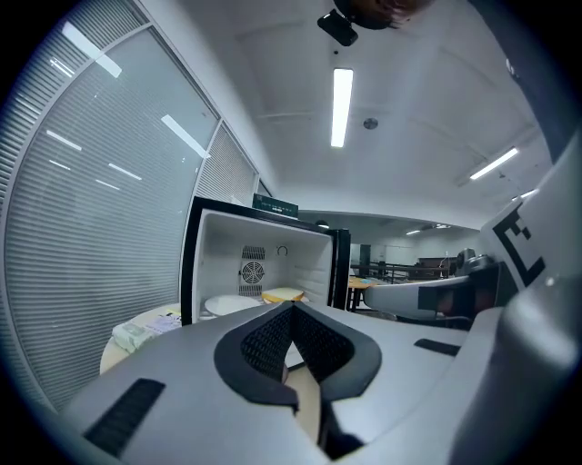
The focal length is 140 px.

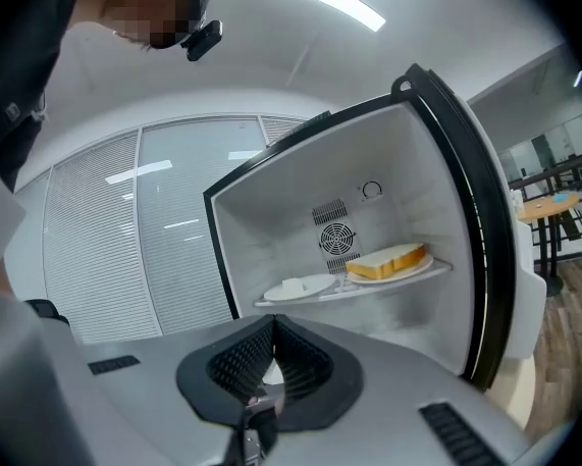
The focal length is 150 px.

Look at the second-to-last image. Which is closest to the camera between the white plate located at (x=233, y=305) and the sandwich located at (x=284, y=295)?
the white plate
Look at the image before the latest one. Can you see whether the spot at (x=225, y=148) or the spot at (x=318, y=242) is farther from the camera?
the spot at (x=225, y=148)
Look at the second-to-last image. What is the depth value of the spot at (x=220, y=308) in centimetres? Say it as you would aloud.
thirty-one centimetres
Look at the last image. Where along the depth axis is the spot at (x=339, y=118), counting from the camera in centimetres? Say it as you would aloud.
nineteen centimetres
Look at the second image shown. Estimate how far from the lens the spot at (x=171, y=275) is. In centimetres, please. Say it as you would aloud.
eighty centimetres
